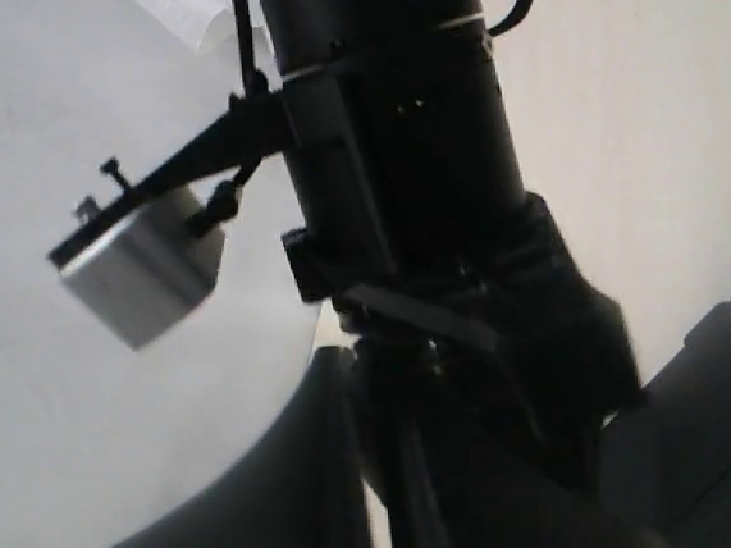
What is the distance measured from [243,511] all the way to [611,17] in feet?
2.090

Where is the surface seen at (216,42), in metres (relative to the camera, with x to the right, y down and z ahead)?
(-0.179, -0.278, 0.754)

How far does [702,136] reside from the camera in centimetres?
44.8

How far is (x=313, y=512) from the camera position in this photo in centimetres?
6.4

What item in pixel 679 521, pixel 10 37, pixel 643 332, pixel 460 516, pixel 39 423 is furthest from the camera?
pixel 10 37

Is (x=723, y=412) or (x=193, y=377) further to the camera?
(x=193, y=377)

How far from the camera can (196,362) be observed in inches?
25.86

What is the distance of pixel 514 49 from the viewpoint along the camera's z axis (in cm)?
70.1

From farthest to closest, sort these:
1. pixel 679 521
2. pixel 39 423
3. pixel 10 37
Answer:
pixel 10 37, pixel 39 423, pixel 679 521

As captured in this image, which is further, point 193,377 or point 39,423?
point 193,377

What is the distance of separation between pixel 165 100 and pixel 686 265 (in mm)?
577

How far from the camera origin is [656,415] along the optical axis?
1.082ft

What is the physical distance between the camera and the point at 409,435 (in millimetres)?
83

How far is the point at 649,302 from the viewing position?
1.383ft

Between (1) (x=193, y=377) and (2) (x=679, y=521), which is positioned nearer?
(2) (x=679, y=521)

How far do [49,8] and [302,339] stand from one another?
45.5 centimetres

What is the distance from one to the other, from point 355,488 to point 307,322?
696 mm

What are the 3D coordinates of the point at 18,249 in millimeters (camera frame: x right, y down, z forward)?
(-316, -23, 579)

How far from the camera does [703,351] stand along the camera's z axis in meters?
0.325

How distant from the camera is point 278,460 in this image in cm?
7.8

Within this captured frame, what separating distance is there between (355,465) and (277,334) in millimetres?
663

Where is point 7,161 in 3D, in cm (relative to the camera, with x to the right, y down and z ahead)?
(-33.8, -10.6, 59.6)

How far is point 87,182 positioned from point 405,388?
62.5 cm
